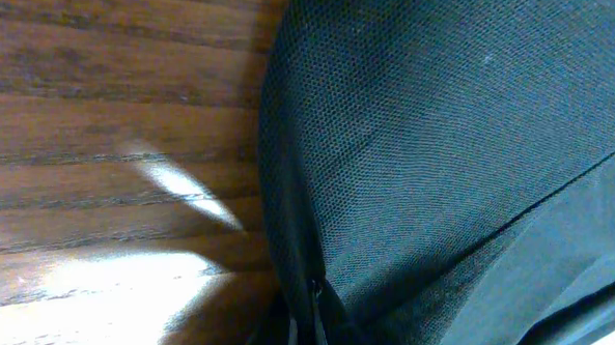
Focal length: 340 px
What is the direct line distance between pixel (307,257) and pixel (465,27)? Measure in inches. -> 2.9 inches
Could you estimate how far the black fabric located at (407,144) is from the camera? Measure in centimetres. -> 9.6 centimetres
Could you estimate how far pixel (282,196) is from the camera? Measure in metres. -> 0.082 metres
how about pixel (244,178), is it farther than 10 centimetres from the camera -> No
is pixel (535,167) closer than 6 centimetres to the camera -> No
